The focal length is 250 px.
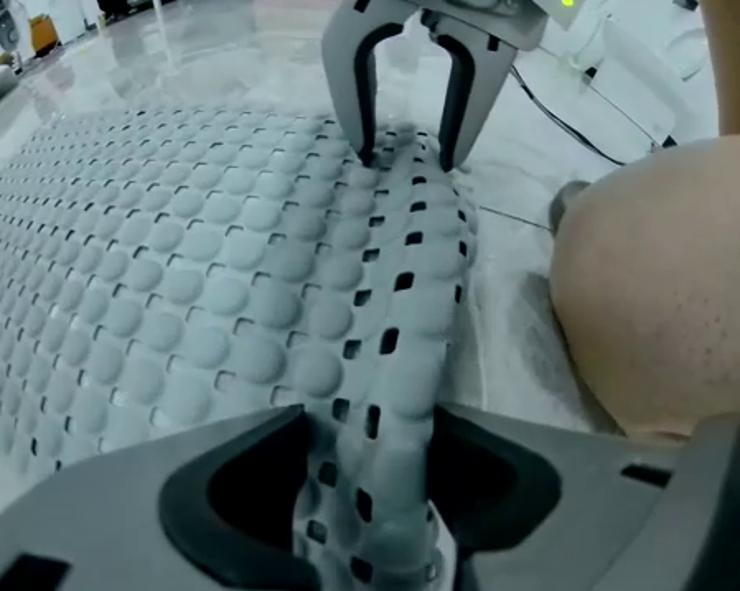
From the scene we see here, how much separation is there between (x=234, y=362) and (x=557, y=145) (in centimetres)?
46.3

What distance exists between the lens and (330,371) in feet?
0.367

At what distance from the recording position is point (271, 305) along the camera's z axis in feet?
0.390

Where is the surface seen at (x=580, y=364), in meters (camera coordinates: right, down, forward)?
(0.130, 0.043, 0.126)

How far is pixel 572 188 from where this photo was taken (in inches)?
7.58

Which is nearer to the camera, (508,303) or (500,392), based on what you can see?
(500,392)

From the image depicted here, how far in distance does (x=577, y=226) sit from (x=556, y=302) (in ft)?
0.161

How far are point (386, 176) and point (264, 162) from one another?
81 millimetres

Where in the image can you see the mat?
(396, 297)

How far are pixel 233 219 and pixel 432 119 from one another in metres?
0.239

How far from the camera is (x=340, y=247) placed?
0.133 meters

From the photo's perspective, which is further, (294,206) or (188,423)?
(294,206)

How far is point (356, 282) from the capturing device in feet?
0.415

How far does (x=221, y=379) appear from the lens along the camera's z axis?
106 millimetres

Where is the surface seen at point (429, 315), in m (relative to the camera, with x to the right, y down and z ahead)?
(0.025, 0.008, 0.104)

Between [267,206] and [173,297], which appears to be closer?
[173,297]

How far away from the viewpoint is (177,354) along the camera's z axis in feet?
0.347

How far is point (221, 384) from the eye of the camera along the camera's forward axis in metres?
0.105
